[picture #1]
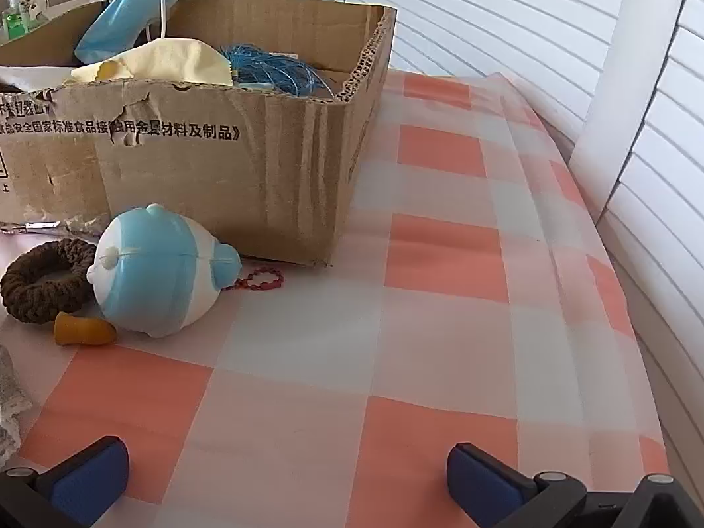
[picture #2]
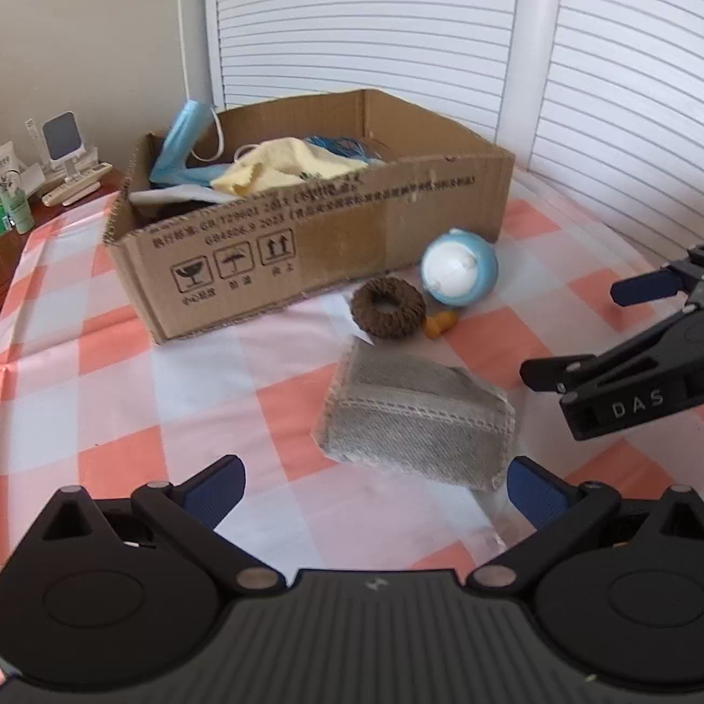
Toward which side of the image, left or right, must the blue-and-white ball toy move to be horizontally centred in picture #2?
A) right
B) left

B

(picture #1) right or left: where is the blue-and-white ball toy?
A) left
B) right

A

